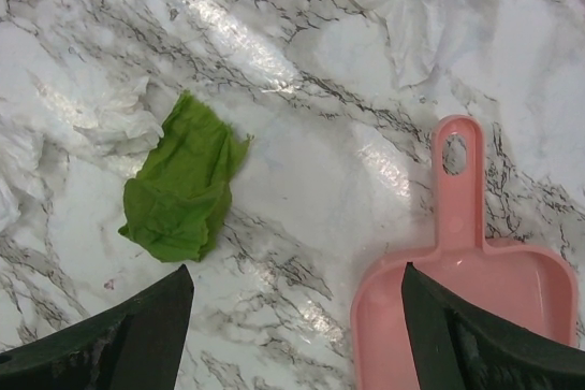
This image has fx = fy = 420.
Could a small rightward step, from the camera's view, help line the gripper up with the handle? yes
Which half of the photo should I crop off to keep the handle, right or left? left
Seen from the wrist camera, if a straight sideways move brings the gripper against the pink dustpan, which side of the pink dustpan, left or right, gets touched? left
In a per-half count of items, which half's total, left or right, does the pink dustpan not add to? left
